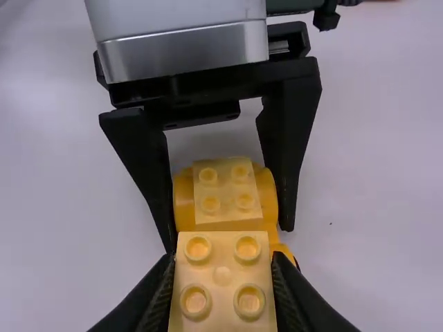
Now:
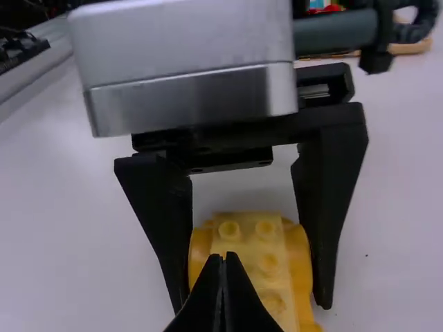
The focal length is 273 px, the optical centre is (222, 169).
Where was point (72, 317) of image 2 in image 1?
[60, 309]
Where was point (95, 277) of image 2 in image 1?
[78, 268]
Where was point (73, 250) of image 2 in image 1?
[51, 240]
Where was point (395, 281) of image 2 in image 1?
[356, 260]
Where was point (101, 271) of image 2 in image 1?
[83, 262]
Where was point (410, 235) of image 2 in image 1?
[372, 216]
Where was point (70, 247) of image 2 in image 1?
[48, 238]
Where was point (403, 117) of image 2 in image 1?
[377, 90]
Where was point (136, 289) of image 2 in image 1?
[121, 278]
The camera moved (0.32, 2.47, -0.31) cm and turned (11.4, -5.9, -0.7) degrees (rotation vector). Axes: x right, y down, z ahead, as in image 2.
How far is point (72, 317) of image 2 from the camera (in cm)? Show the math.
Same point in image 1: (60, 309)
Lens distortion: small
Corrected for the turn = (60, 309) rotated by (-11.4, 5.9, 0.7) degrees = (76, 373)
Shift in y = 373 − 317 = 56 px
Pixels from centre = 373 − 169 = 204 px
Depth = (focal length × move down − pixels from centre × move ahead) / shift = (273 × 2.47 − 204 × (-0.31)) / 56 = (674.31 − (-63.24)) / 56 = 737.55 / 56 = 13.2 cm
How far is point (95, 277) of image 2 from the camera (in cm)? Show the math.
Same point in image 1: (78, 268)
Lens distortion: small
Corrected for the turn = (78, 268) rotated by (-11.4, 5.9, 0.7) degrees = (99, 326)
Shift in y = 326 − 277 = 49 px
Pixels from centre = 326 − 169 = 157 px
Depth = (focal length × move down − pixels from centre × move ahead) / shift = (273 × 2.47 − 157 × (-0.31)) / 49 = (674.31 − (-48.67)) / 49 = 722.98 / 49 = 14.8 cm
